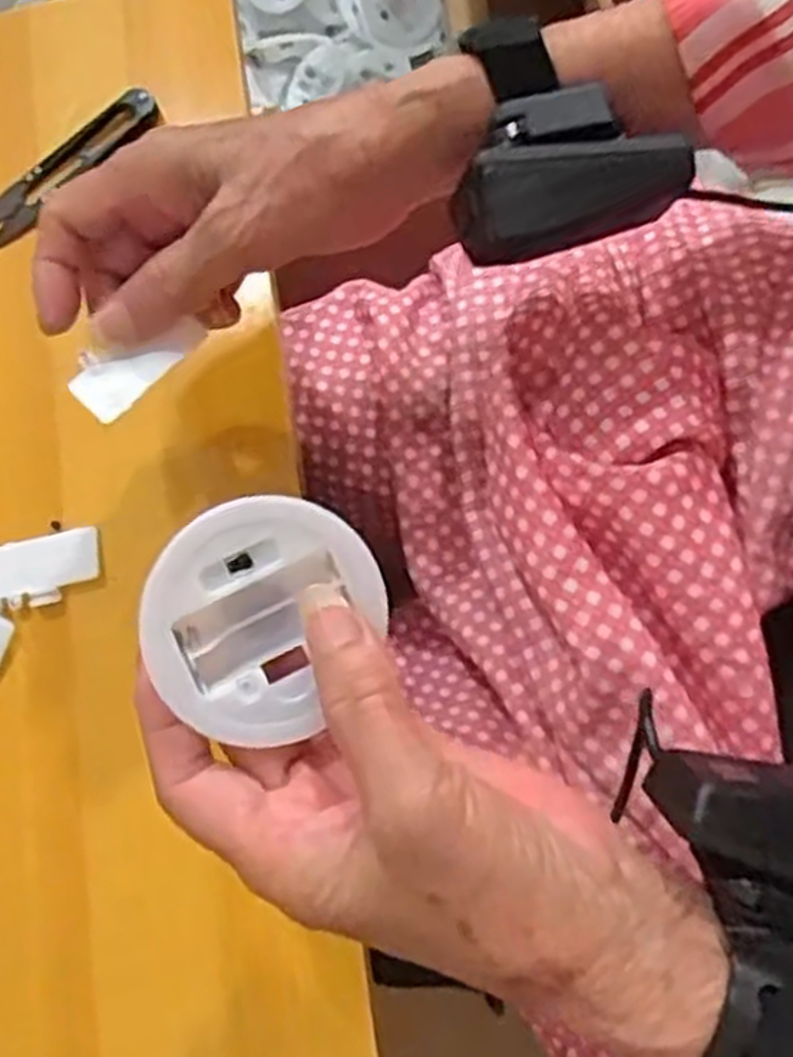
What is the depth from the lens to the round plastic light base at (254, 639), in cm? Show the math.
Edges: (259, 495), (259, 751)
True span across the line of sight ≈ 7.2 cm
Span in the image = 751 − 495 = 256 px
Focal length ≈ 1020 px
Depth = focal length × true span / span in the image = 1020 × 7.2 / 256 = 28.7 cm
